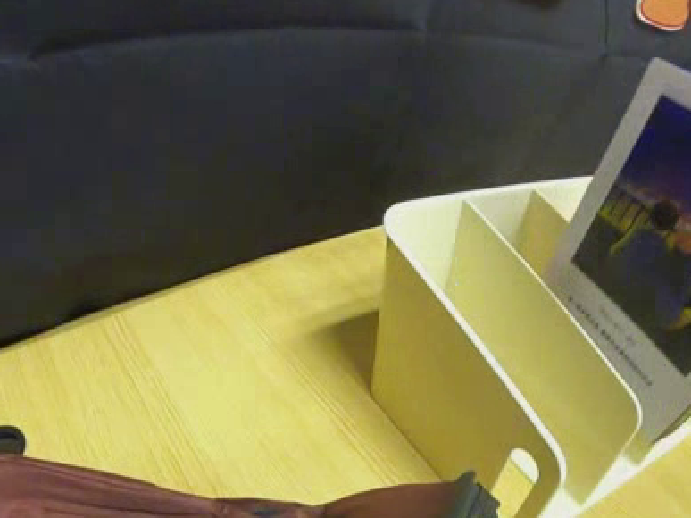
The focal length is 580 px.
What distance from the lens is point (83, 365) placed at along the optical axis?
498 millimetres

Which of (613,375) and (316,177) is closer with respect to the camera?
(613,375)

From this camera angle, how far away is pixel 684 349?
32.0cm

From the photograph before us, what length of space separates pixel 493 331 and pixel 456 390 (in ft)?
0.321

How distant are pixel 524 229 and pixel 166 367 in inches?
14.02

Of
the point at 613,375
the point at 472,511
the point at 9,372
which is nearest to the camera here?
the point at 472,511

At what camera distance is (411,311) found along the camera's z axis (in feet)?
1.326

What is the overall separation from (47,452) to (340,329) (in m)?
0.310

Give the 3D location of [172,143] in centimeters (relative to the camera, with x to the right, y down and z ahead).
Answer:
(-14.1, -11.4, 45.5)

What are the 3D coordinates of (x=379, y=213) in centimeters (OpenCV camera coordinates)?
(4.0, -6.3, 68.2)

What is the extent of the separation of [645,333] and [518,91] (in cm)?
39.2

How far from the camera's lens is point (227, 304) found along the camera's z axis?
58.8 cm

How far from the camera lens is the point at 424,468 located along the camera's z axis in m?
0.426

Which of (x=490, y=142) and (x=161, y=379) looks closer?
(x=161, y=379)

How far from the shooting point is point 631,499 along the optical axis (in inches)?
15.73

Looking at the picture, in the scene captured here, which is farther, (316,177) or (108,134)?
(316,177)

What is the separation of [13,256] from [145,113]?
176mm

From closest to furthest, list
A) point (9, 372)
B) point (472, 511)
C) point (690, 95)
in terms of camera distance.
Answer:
point (472, 511) < point (690, 95) < point (9, 372)

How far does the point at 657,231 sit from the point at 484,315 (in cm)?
17.0

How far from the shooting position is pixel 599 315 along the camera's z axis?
0.389 m

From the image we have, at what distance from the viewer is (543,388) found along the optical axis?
0.411m

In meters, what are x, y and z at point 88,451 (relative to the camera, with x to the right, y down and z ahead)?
(-0.217, 0.169, 0.414)

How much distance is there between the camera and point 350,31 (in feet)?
1.507
